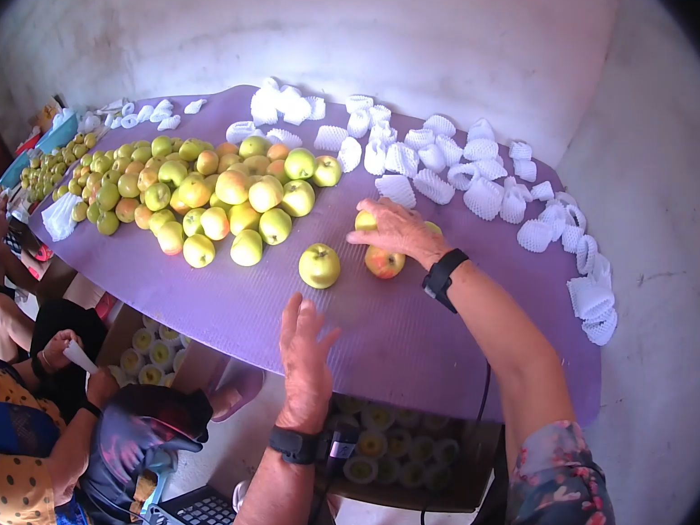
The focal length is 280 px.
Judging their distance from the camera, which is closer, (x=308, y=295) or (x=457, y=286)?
(x=457, y=286)

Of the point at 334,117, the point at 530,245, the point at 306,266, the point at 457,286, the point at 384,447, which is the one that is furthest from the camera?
the point at 334,117

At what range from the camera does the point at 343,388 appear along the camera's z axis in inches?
13.72

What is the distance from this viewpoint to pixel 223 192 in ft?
1.426

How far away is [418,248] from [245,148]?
1.490 feet

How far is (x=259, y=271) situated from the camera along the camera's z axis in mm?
450

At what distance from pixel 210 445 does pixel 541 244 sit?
3.310 ft

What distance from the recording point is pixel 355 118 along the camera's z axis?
674 millimetres

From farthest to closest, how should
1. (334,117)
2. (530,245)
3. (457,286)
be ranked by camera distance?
(334,117), (530,245), (457,286)

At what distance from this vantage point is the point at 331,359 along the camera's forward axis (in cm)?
37.6

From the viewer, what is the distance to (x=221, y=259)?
0.454 meters

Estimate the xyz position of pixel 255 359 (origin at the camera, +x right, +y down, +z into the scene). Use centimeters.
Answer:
(-13.6, 14.1, 37.0)

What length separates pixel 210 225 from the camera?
43.2 centimetres

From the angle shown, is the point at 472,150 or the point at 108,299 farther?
the point at 108,299

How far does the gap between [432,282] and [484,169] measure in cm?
39.1

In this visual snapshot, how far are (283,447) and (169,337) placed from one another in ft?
1.901

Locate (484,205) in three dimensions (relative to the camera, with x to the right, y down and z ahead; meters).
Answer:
(0.284, -0.122, 0.528)

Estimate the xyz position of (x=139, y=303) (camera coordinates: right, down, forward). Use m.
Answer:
(-0.391, 0.072, 0.404)

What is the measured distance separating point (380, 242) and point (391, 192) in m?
0.168

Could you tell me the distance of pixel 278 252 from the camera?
47.2 cm

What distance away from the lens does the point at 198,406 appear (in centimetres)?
47.2

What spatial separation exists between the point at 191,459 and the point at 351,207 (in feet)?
2.793

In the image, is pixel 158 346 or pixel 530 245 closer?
pixel 530 245
